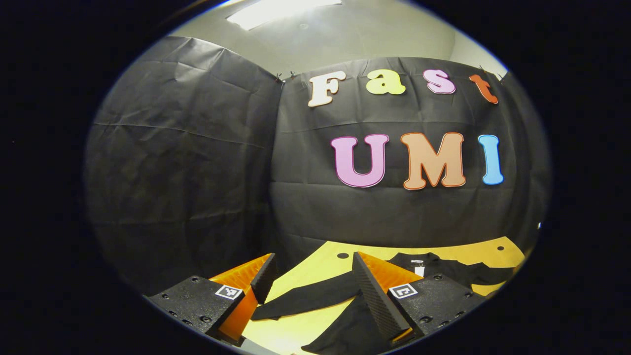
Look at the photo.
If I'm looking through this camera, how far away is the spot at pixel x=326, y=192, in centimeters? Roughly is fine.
84

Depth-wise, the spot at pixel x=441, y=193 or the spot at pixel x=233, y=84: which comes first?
spot at pixel x=441, y=193

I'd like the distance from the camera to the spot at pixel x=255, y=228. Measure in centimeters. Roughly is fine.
79

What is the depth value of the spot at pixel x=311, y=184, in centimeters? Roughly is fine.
89

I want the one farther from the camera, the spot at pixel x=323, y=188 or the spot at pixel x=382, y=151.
spot at pixel x=323, y=188

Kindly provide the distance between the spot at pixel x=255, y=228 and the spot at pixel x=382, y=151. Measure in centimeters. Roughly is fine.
81

